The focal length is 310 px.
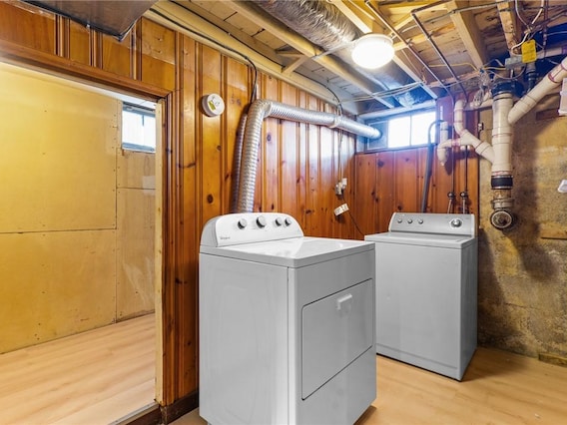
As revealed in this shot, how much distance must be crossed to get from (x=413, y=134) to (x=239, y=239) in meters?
2.41

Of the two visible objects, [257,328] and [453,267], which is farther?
[453,267]

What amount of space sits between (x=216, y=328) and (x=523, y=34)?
2.59m

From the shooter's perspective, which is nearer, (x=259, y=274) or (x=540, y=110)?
(x=259, y=274)

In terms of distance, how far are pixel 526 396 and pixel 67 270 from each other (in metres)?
3.67

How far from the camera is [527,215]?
2.43m

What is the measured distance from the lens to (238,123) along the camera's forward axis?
2170 millimetres

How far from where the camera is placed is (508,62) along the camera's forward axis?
2147 millimetres

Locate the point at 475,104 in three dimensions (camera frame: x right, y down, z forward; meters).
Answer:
(1.61, -0.91, 2.58)

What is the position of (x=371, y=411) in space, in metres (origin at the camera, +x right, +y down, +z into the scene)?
(0.52, 1.17, 1.82)

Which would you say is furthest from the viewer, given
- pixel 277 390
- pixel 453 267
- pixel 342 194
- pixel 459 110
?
pixel 342 194

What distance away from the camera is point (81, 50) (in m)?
1.47

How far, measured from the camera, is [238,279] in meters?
1.54

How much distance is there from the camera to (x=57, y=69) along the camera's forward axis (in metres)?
1.42

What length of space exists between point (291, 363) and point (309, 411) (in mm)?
264

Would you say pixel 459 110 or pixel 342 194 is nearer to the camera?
pixel 459 110

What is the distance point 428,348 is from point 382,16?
2.19 m

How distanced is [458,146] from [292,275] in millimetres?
2165

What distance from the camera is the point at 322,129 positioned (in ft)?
9.74

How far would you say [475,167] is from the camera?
2648 millimetres

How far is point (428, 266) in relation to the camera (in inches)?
87.7

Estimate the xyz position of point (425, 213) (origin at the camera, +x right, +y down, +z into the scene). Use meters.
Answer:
(1.26, 0.01, 2.74)

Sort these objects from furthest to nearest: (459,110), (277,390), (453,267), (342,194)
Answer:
(342,194) > (459,110) > (453,267) > (277,390)
